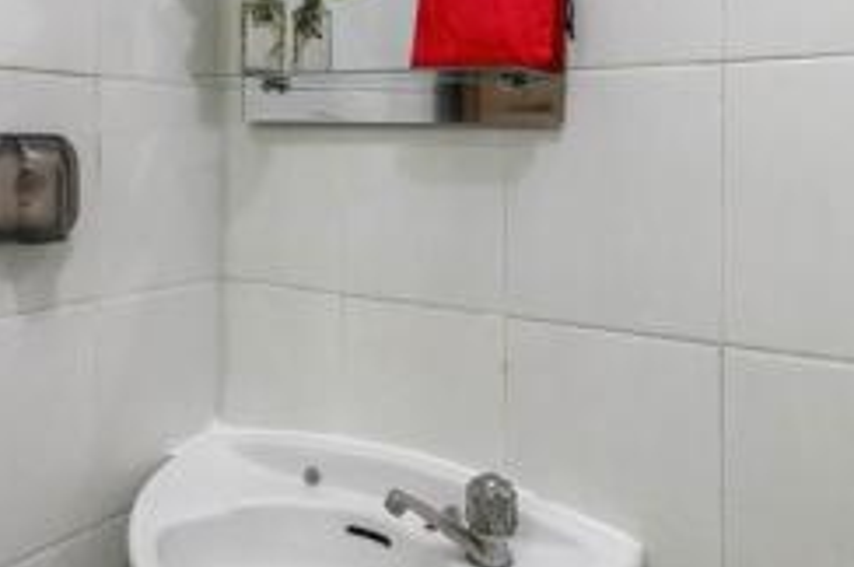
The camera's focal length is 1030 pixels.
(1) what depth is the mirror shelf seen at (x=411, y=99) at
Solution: I'd estimate 111.2cm.
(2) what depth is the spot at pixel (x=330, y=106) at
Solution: I'd estimate 117.5cm.
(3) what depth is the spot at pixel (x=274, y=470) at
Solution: I'd estimate 119.6cm.
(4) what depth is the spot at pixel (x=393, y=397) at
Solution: I'd estimate 113.6cm.
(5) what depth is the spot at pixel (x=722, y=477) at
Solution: I'd estimate 93.0cm.
